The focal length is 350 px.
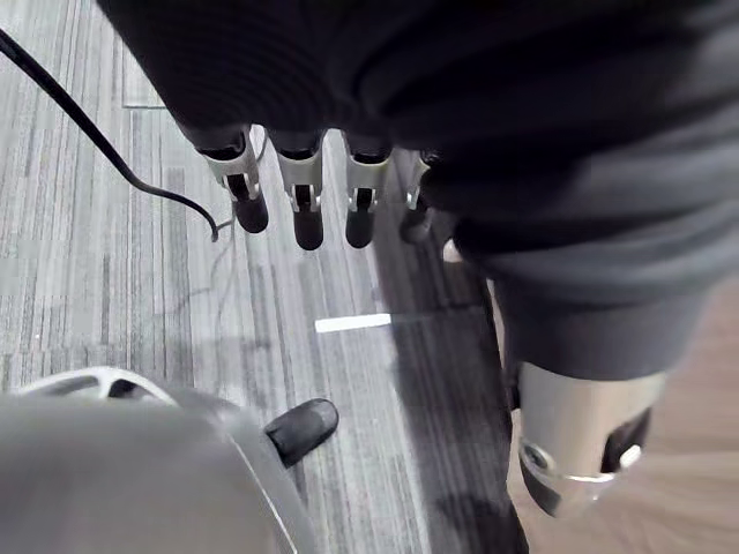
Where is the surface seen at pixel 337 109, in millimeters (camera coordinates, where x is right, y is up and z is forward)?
(-9, 37, 73)

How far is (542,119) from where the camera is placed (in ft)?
0.16

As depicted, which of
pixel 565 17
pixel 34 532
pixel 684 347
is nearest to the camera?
pixel 565 17

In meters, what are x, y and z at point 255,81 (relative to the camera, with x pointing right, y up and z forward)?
(-0.024, 0.040, 0.069)

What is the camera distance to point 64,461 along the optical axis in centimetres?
13.6

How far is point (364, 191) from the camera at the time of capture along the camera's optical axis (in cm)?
15.8

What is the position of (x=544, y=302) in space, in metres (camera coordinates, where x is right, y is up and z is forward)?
(0.031, -0.003, 0.067)

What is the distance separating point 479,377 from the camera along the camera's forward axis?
62.4 centimetres

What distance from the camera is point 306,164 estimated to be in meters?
0.15

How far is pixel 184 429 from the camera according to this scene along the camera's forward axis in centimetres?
19.3

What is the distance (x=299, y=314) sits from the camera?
608 mm

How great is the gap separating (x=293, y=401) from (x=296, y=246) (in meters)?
0.27

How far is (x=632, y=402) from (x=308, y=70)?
0.296 ft

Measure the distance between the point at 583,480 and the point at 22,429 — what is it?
0.20m

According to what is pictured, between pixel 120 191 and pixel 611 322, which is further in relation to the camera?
pixel 120 191

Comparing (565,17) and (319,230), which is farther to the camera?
(319,230)

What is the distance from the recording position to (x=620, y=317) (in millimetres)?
62

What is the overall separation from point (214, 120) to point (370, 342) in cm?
54.5

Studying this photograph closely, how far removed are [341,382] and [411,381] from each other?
12.0 centimetres

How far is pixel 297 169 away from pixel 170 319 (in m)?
0.53

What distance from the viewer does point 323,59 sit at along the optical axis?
0.197 feet

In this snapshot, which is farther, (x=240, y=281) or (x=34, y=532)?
(x=240, y=281)

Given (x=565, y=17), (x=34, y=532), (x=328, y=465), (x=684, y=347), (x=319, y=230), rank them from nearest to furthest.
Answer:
(x=565, y=17)
(x=684, y=347)
(x=34, y=532)
(x=319, y=230)
(x=328, y=465)
